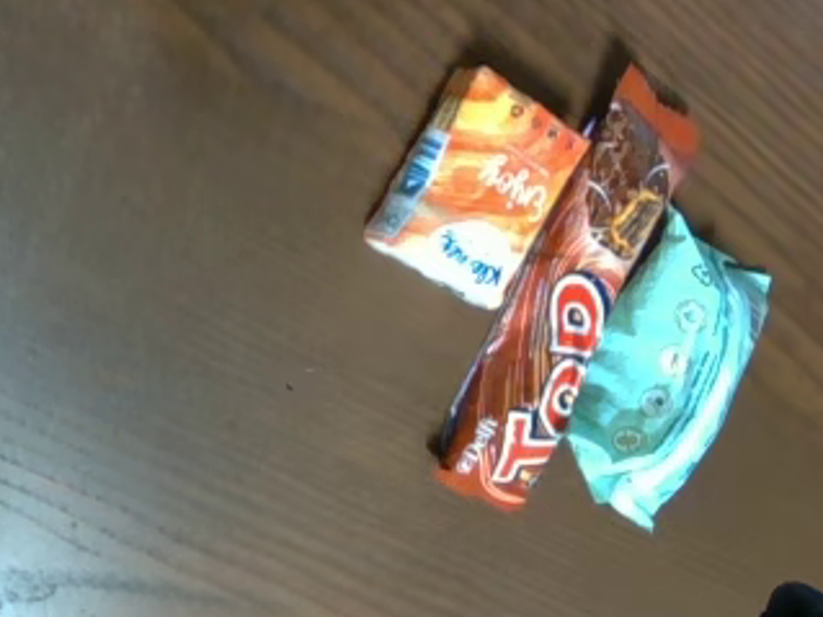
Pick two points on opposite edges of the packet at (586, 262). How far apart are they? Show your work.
Physical size ≈ 16.9 cm
Endpoints: (470, 495), (664, 107)
Size in the image = √((664 - 470)² + (495 - 107)²) = 434 px
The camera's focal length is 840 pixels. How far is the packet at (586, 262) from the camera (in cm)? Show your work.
Distance from the camera = focal length · physical size / size in the image = 840 · 16.9 / 434 = 32.7 cm
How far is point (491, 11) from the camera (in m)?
0.312
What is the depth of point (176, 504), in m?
0.322
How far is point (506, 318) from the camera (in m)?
0.340
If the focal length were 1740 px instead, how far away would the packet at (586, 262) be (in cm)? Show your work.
Distance from the camera = focal length · physical size / size in the image = 1740 · 16.9 / 434 = 67.8 cm
